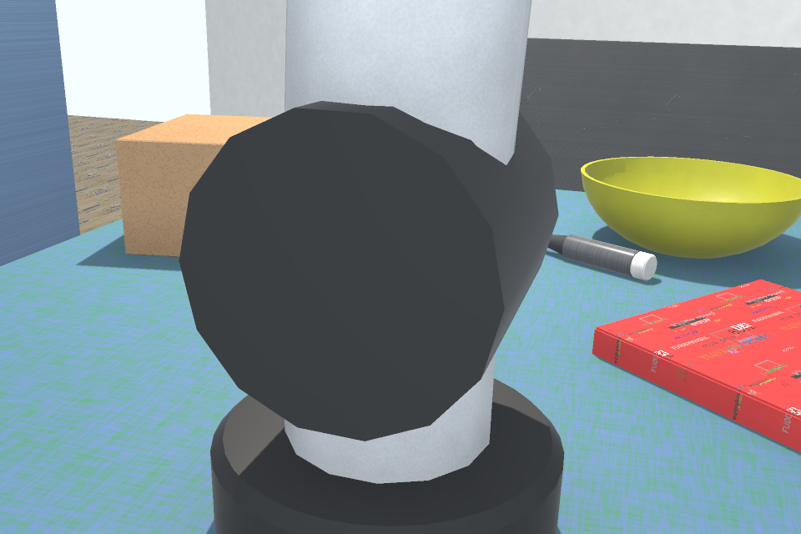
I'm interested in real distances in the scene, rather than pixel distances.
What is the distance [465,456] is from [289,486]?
53 millimetres

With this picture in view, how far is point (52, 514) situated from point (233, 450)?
7.6 cm

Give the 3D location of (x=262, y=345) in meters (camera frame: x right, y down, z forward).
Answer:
(-0.037, 0.021, 0.210)

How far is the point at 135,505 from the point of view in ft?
0.90

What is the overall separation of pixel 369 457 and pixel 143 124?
566.3 cm

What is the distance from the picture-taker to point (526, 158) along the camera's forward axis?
239 millimetres

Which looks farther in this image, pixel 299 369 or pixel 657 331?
pixel 657 331

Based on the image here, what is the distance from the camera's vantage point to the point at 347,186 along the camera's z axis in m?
0.19

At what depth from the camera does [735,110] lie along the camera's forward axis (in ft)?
2.90

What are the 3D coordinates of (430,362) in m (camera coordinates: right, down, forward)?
(0.007, 0.024, 0.196)

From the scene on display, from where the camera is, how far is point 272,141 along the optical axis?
192 mm

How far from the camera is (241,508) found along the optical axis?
0.737ft

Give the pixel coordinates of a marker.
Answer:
(605,255)

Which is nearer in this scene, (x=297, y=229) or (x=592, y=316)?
(x=297, y=229)

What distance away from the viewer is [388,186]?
18.6 centimetres

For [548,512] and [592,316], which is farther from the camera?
[592,316]

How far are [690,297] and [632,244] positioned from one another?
11.1cm

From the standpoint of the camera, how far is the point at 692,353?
0.37m
